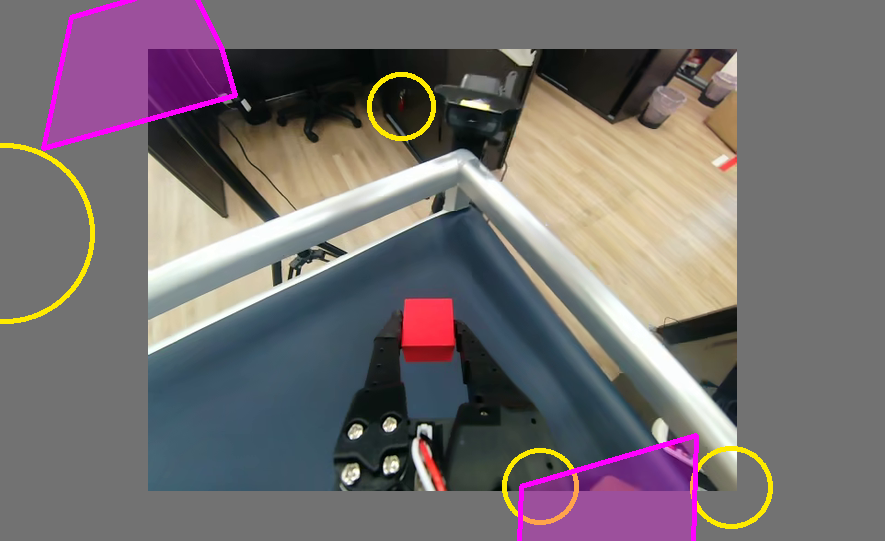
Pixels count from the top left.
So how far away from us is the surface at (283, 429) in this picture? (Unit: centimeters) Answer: 24.9 centimetres
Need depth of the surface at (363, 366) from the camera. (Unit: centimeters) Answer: 28.5 centimetres
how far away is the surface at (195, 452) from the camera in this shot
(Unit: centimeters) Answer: 22.9 centimetres
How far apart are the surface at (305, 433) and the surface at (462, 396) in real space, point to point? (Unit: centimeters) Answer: 17.9 centimetres
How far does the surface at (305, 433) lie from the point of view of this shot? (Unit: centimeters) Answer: 24.8 centimetres
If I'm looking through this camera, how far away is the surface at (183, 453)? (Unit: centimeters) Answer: 22.7 centimetres
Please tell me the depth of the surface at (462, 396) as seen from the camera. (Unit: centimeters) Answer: 27.5 centimetres
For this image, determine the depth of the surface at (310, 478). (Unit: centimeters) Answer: 23.3 centimetres
